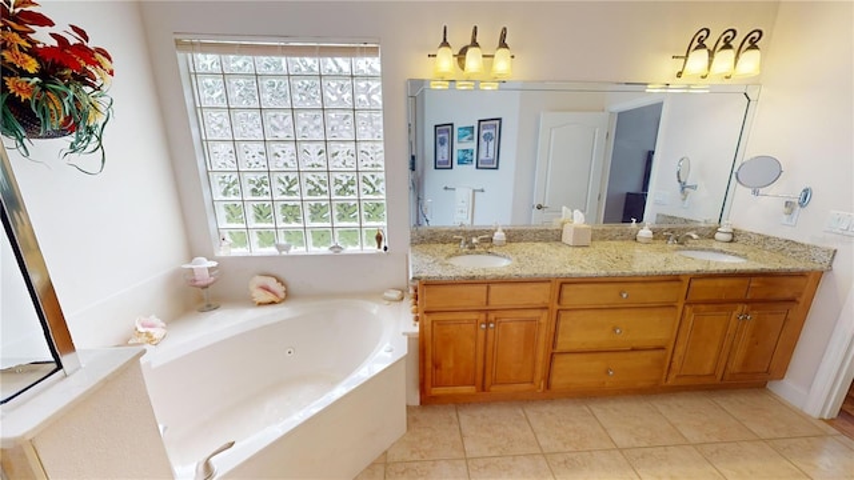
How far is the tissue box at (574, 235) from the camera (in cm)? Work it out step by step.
Opposite edges: (561, 235), (591, 235)
Physical size ≈ 19.1 cm
Size in the image = 591 − 561 = 30 px
Focal length ≈ 310 px
Depth = focal length × physical size ÷ size in the image = 310 × 19.1 ÷ 30 = 197.4 cm
